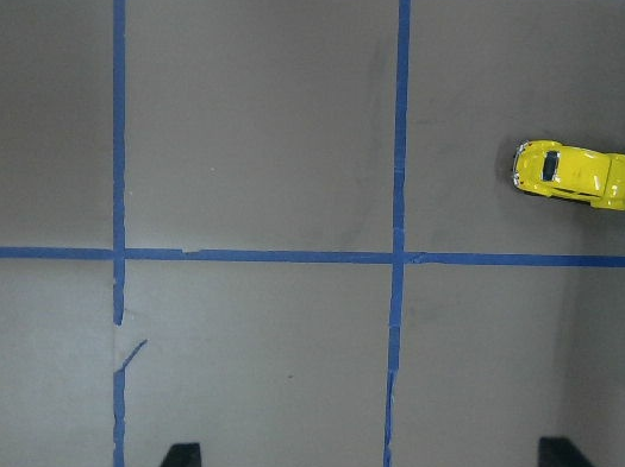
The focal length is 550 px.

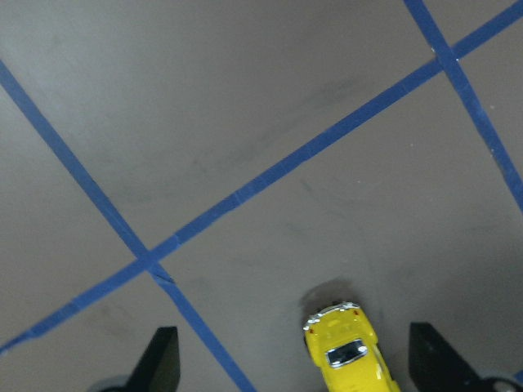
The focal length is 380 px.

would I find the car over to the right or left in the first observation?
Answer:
Right
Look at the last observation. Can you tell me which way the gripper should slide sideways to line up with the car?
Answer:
Right
